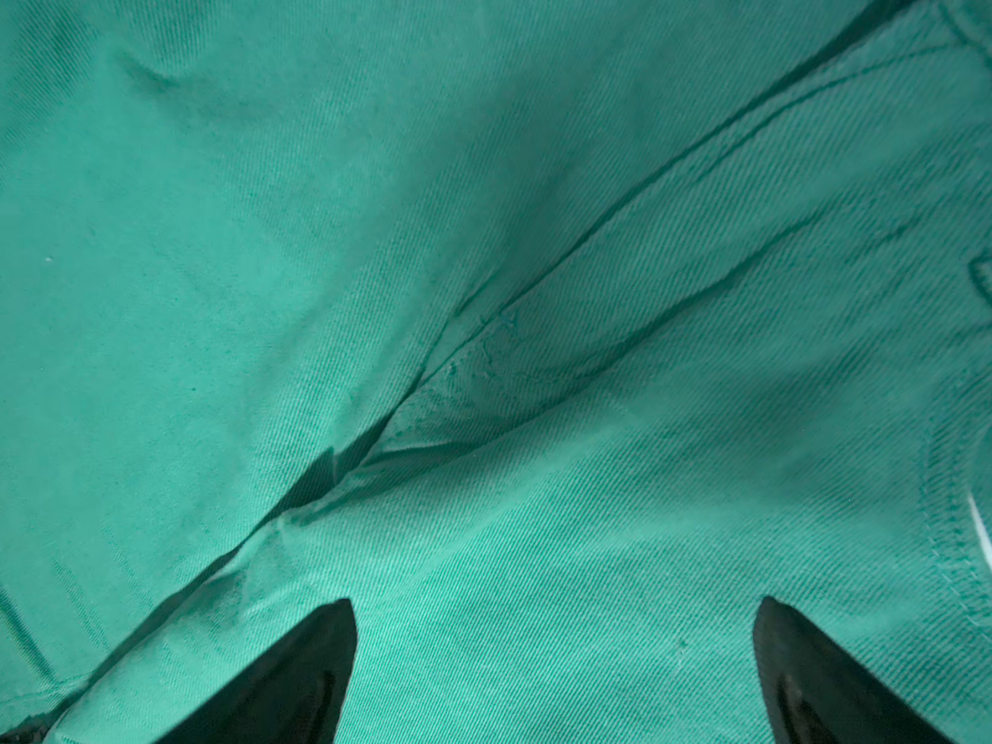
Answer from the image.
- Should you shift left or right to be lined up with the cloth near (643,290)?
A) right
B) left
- A
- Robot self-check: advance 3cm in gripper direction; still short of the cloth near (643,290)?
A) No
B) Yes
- B
